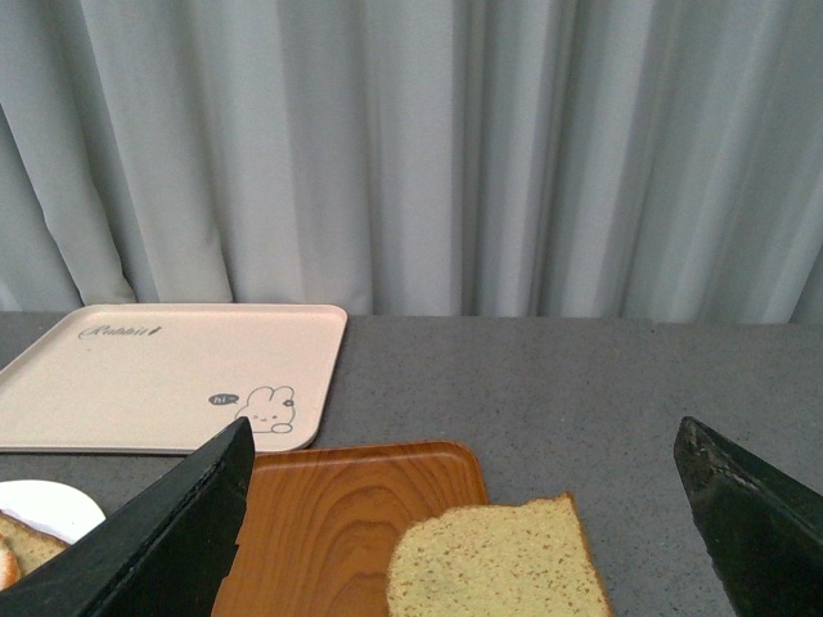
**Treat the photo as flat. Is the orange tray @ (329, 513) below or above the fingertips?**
below

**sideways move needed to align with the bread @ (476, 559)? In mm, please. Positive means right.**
+36

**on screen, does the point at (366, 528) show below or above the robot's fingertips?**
below

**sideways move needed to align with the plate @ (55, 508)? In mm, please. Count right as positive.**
-290

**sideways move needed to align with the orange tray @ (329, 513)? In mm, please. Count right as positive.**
-77

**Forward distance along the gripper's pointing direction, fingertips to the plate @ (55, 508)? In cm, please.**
19.3

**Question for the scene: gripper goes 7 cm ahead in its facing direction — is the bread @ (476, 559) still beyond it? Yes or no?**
yes

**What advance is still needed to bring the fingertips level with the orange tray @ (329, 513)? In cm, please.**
20.8

